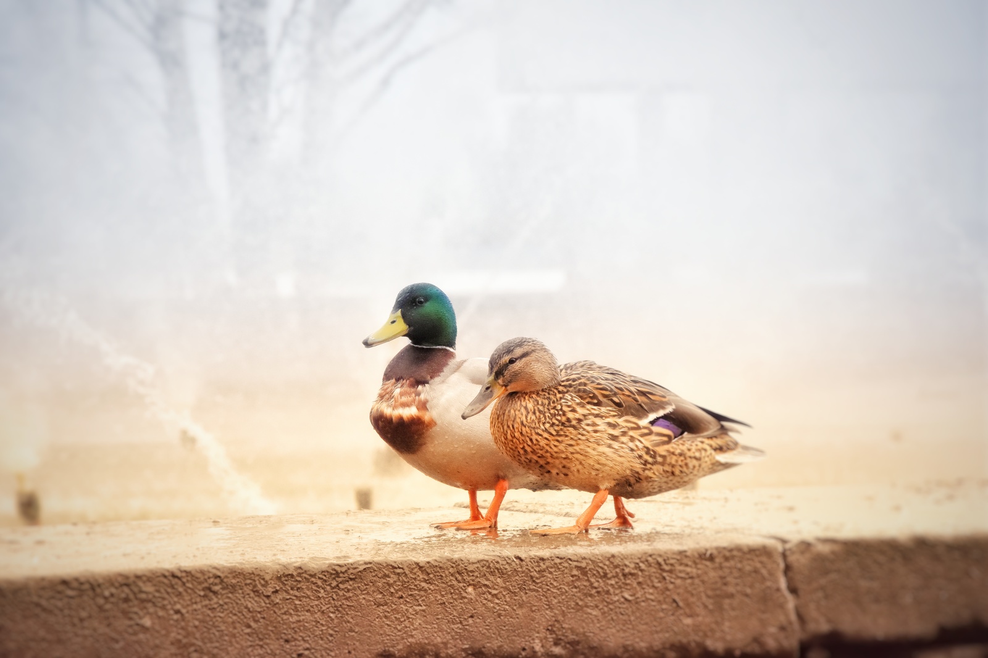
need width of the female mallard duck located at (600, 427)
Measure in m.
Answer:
0.21 meters.
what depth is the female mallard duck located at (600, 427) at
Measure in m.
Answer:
1.36 meters.
